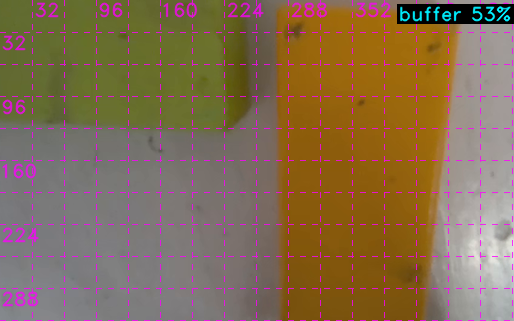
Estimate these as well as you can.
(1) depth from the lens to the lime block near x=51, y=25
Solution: 0.071m.
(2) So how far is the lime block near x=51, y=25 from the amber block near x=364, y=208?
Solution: 0.059m.
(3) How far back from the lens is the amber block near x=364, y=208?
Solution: 0.069m.
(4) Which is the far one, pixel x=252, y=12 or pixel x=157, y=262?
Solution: Pixel x=157, y=262.
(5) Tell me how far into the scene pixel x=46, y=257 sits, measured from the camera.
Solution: 0.108m.
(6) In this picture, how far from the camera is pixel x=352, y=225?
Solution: 0.071m.
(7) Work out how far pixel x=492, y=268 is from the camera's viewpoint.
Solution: 0.085m.
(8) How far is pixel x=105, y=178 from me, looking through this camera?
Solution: 0.097m.
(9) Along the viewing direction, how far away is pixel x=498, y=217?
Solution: 0.080m.
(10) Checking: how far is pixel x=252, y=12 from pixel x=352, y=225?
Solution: 0.041m.
